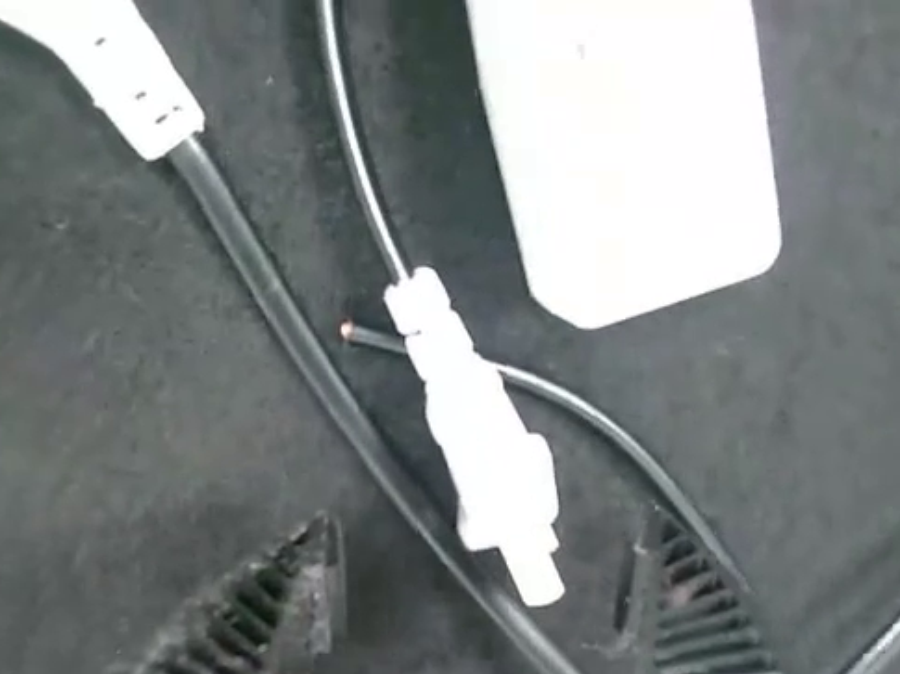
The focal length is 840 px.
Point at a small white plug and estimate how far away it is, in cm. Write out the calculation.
Pixel: (479, 448)
Opposite edges: (435, 272), (541, 606)
Span in pixels = √((541 - 435)² + (606 - 272)²) = 350 px
Physical span ≈ 5.5 cm
Distance from the camera = focal length × physical span / span in pixels = 840 × 5.5 / 350 = 13.2 cm
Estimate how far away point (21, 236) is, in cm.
11.6
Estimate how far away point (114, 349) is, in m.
0.125
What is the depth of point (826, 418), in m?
0.151
